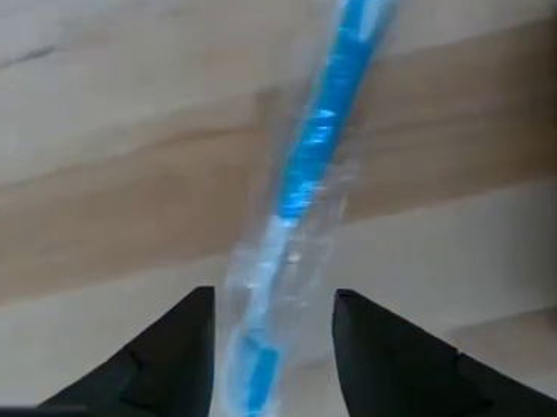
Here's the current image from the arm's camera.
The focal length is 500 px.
To line the gripper up with the toothbrush at (298, 185), it should move 0.9 cm right and 1.7 cm up.
Counting only the direction the gripper points, the toothbrush at (298, 185) is ahead of the jaw tips by 3.9 cm.
